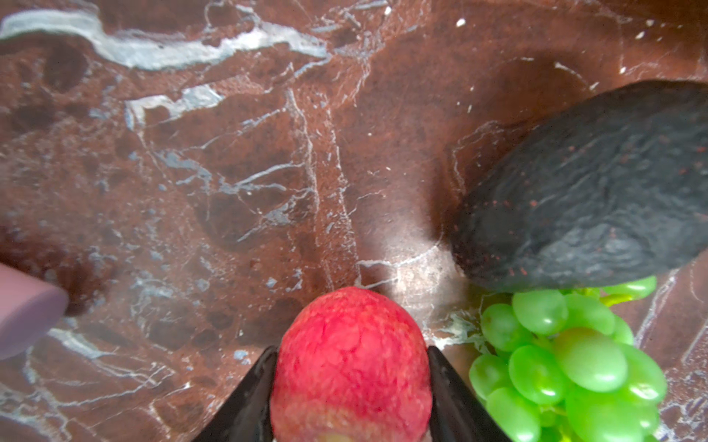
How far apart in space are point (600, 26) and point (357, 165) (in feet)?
0.396

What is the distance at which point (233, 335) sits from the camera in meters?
0.118

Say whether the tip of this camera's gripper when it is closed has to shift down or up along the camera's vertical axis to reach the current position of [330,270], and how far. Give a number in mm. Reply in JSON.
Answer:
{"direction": "up", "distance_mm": 29}

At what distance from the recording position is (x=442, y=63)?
104 mm

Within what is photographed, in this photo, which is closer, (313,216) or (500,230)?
(500,230)

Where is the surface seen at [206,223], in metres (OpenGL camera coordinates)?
(-0.063, -0.001, -0.107)

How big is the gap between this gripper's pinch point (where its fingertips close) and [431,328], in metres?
0.054

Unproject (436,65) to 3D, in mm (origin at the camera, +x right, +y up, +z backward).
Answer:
(35, 61, -104)

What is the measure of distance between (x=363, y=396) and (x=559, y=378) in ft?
0.238

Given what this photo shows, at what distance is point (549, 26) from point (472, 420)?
0.143m

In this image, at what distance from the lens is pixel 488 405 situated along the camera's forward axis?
0.330 ft

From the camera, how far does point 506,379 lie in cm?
10.4

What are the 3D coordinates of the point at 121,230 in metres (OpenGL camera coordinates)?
(-0.096, -0.004, -0.103)

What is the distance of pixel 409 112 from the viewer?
107mm

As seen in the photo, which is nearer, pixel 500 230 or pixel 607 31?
pixel 500 230

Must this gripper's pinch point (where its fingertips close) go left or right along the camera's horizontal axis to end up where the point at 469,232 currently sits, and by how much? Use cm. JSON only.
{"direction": "right", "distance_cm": 4.4}

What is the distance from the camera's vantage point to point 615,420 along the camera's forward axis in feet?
0.254

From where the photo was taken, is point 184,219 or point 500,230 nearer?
point 500,230

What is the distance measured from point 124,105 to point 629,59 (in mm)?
216

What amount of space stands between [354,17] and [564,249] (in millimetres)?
107

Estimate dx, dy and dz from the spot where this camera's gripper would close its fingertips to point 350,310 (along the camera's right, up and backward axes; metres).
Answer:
(0.000, 0.023, 0.011)

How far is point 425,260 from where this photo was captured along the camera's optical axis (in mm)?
121

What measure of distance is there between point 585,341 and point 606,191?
48mm

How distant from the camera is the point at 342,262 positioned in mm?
116

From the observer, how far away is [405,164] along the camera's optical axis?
0.364ft
